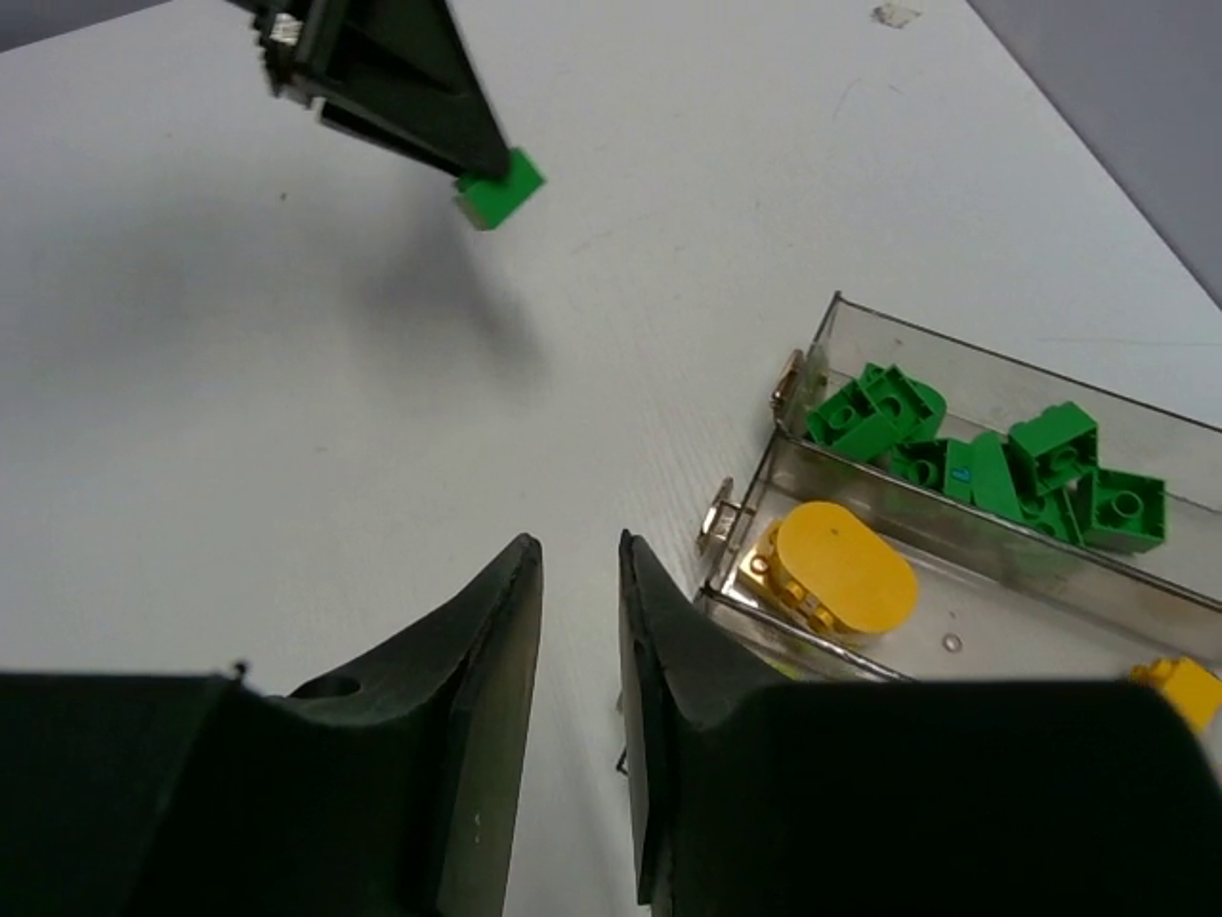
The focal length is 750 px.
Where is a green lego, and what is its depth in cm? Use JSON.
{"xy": [485, 199], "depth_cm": 31.4}
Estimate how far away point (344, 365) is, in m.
0.45
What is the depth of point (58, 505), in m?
0.43
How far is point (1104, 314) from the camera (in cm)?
41.0
